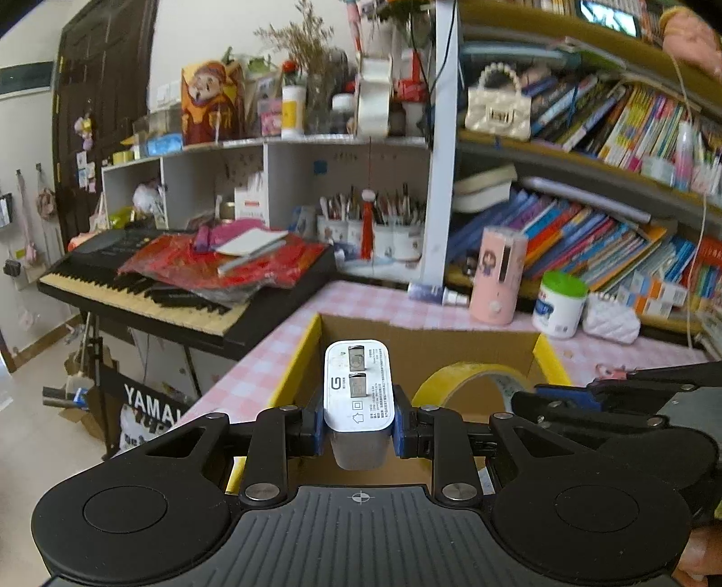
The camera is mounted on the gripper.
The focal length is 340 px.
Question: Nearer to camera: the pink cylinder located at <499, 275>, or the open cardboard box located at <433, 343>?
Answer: open cardboard box

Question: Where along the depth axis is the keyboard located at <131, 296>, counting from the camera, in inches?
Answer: 23.2

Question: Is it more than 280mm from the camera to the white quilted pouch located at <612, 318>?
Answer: Yes.

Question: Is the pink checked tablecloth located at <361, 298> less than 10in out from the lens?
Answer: No.

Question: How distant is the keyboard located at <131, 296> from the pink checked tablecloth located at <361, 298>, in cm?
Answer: 48.6

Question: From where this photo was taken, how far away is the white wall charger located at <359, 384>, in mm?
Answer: 125

